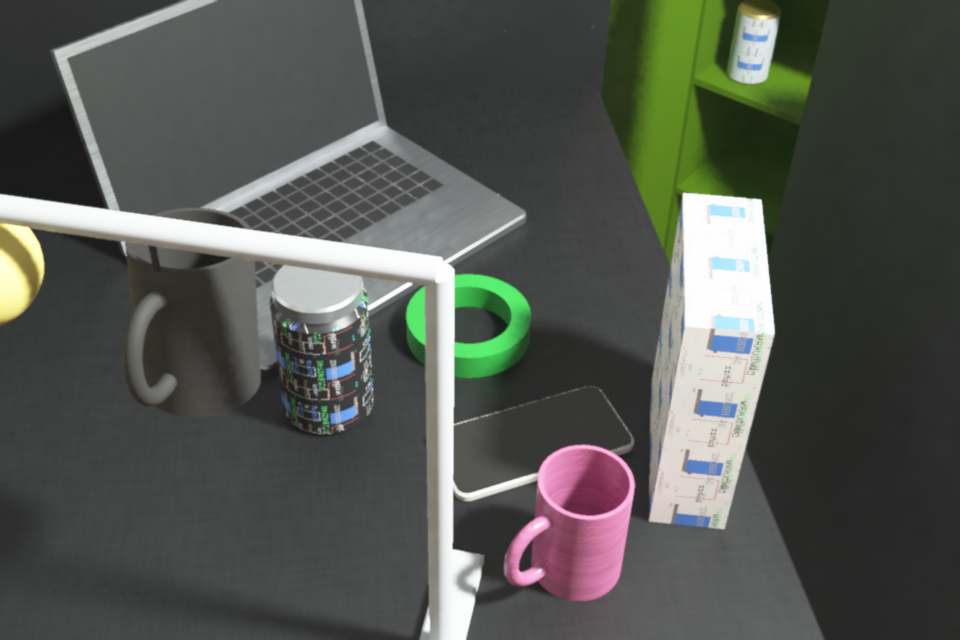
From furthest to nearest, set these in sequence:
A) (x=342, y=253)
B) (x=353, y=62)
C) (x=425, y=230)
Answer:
(x=353, y=62) > (x=425, y=230) > (x=342, y=253)

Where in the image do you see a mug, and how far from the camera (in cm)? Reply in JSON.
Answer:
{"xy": [574, 540], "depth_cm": 80.9}

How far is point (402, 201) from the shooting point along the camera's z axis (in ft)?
3.89

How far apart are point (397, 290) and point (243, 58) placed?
27.7 cm

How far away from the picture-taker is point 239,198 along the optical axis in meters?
1.19

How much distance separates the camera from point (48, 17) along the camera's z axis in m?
1.24

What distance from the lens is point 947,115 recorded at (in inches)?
45.22

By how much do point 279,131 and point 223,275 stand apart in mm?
585

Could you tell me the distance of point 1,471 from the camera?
93.4cm

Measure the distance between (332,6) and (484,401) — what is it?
0.46m

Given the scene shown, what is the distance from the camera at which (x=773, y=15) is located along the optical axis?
183.8 centimetres

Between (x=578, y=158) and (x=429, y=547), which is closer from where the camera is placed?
(x=429, y=547)

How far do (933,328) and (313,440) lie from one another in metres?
0.65

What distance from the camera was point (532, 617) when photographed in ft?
2.77

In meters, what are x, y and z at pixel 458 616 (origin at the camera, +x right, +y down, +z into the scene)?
(-0.015, 0.208, 0.830)

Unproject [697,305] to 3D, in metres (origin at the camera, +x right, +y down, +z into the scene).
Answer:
(0.144, -0.010, 0.787)

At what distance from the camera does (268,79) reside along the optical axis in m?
1.17

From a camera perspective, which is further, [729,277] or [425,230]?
[425,230]

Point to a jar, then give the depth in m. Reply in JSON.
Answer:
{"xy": [322, 348], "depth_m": 0.899}
